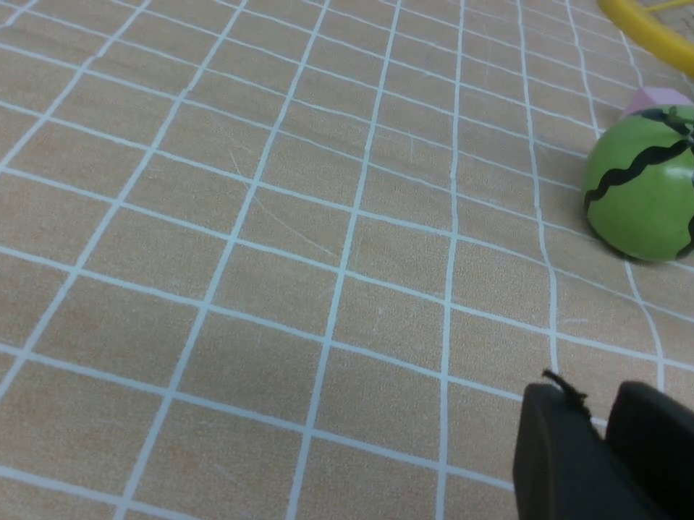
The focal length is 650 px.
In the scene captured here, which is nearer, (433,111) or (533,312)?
(533,312)

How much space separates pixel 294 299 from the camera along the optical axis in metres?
0.255

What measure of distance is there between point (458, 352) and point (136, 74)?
0.681ft

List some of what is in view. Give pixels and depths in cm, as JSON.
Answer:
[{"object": "watermelon", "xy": [666, 183], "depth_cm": 29.7}]

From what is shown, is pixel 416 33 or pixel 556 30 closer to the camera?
pixel 416 33

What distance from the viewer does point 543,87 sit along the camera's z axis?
450 millimetres

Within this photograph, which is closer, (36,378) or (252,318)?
(36,378)

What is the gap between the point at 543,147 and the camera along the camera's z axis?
0.393 m

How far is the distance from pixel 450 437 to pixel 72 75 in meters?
0.238

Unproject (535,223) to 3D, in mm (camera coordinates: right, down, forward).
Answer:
(96, -18, 336)

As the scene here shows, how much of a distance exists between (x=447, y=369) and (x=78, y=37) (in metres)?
0.248

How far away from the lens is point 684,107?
314 millimetres

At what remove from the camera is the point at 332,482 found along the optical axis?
208 millimetres

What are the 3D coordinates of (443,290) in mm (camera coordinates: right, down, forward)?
(42, 13, 283)

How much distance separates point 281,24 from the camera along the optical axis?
1.329 ft

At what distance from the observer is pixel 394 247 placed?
292 millimetres

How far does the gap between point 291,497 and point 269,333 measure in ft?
0.202

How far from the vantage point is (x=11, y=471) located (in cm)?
18.2
